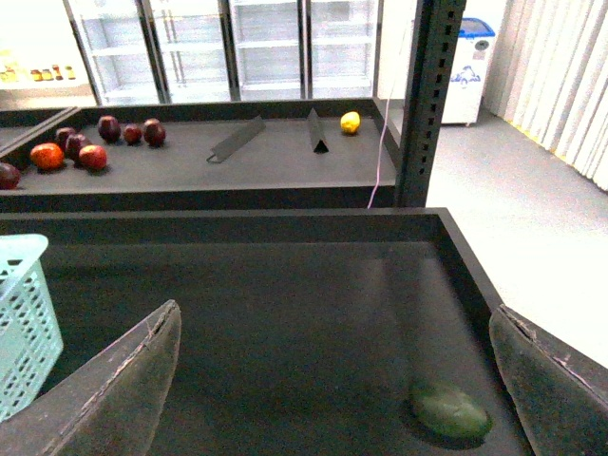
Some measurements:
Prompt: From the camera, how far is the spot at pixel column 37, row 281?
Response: 48.5 cm

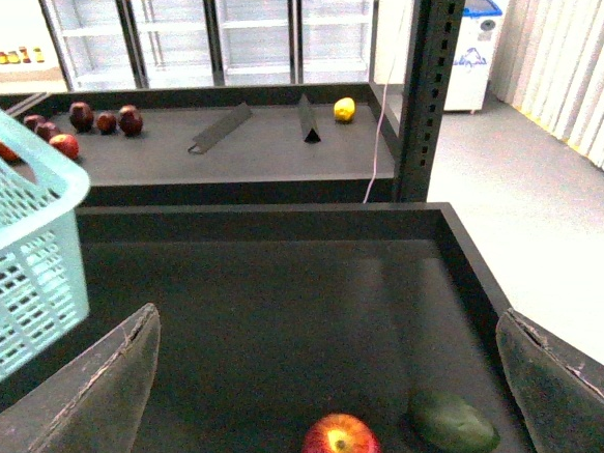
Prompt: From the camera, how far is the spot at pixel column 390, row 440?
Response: 46.6 cm

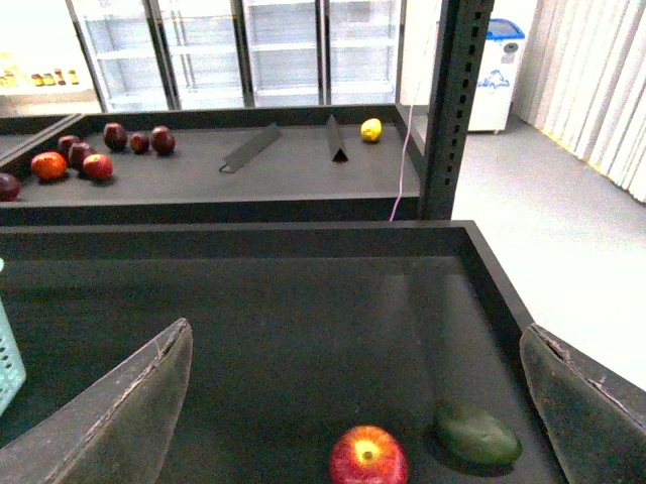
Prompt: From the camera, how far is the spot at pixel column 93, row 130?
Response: 149.5 cm

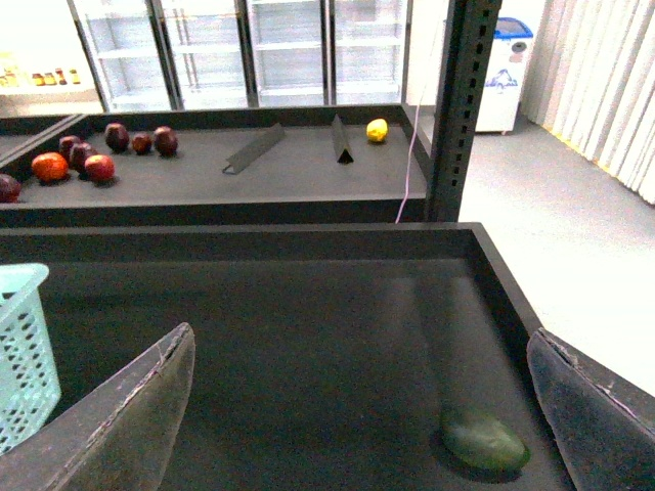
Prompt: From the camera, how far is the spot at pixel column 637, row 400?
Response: 7.3 cm

